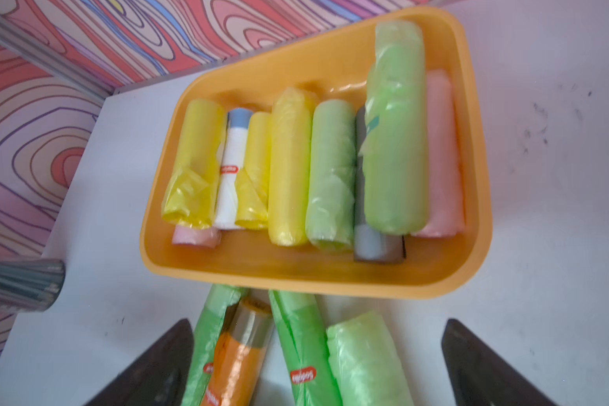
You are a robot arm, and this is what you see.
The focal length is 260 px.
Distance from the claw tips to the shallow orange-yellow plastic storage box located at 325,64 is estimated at 29 cm.
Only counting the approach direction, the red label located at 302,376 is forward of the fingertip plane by 7 cm.
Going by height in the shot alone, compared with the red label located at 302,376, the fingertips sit higher.
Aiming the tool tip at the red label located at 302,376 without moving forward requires 1 cm to the left and 14 cm down.
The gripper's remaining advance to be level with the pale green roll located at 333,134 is 20 cm.
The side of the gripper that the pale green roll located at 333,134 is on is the right.
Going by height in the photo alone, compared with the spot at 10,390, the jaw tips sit higher.
